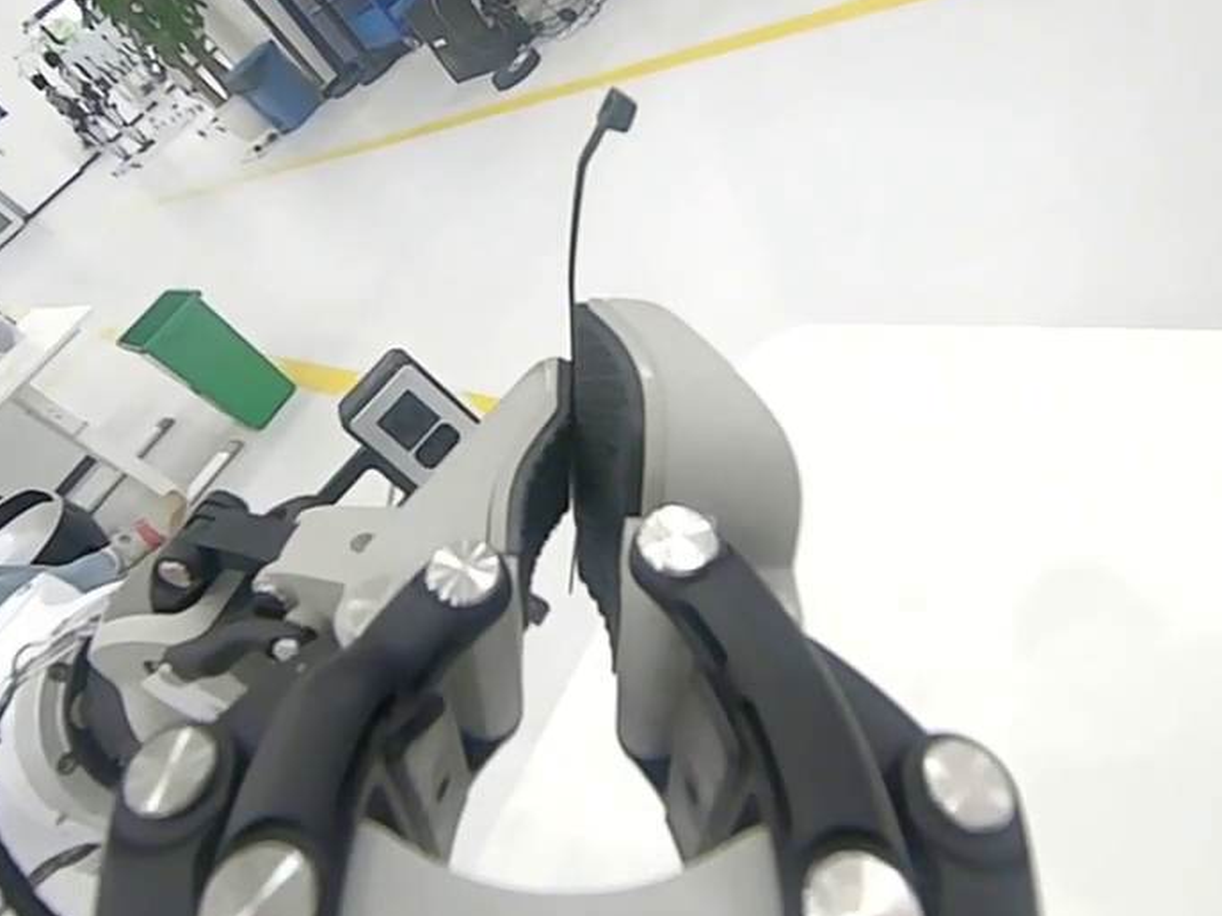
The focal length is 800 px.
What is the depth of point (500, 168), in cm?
292.4
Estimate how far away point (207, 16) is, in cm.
492.0
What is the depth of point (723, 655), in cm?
7.8
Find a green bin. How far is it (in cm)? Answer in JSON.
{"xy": [180, 331], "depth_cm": 233.8}
